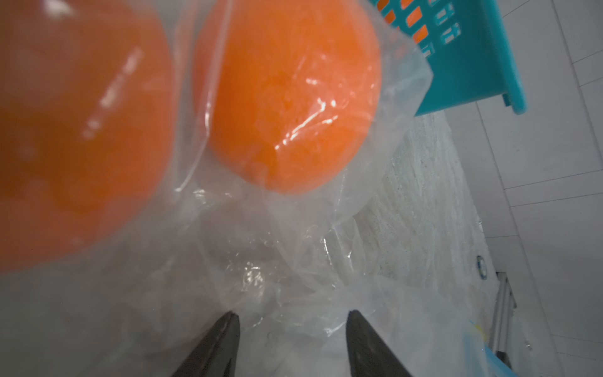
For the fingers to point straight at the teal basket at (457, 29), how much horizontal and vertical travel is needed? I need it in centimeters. 8.9 cm right; 11.2 cm up
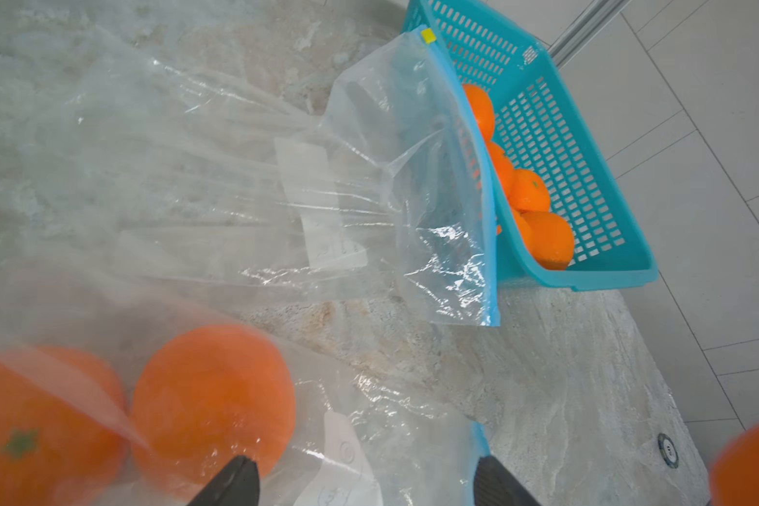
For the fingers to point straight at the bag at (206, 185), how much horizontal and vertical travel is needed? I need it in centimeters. 12.3 cm left; 3.4 cm up
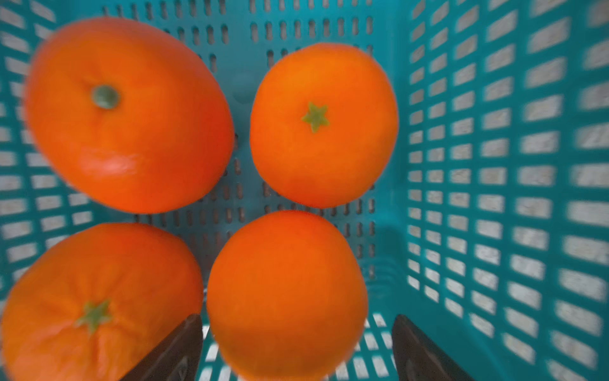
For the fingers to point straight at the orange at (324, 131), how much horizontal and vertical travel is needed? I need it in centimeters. 1.1 cm right; 7.0 cm up
